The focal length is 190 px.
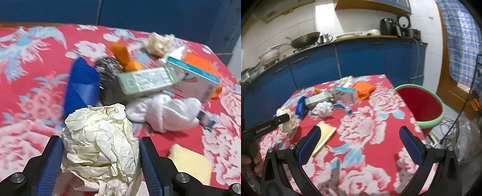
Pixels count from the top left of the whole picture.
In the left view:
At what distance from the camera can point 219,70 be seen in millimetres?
407

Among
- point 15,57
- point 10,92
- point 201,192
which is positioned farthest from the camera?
point 15,57

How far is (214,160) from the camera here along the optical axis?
0.720ft

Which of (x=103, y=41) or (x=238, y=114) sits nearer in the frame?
(x=238, y=114)

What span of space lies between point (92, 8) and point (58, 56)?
0.372 metres

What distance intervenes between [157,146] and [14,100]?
187 mm

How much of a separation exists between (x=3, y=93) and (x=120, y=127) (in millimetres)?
194

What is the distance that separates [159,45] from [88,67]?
183mm

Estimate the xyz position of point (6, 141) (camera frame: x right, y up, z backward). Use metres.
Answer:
(-0.123, -0.049, -0.180)

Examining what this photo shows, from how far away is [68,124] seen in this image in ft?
0.370

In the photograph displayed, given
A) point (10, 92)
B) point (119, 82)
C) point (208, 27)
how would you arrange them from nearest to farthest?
1. point (119, 82)
2. point (10, 92)
3. point (208, 27)

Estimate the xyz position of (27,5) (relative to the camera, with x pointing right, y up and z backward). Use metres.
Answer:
(-0.276, 0.279, -0.485)

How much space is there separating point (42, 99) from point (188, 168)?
0.625 ft

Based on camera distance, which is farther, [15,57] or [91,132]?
[15,57]

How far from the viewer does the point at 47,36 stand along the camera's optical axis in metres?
0.362

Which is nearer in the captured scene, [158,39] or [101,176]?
[101,176]

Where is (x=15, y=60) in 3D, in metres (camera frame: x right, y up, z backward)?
(-0.175, 0.062, -0.285)

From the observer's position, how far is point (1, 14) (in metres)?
0.457

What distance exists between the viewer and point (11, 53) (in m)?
0.297

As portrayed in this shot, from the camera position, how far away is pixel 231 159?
22.3cm

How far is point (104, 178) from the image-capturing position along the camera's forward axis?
4.30 inches

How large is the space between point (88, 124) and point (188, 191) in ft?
0.215

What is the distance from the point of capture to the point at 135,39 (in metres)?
0.422
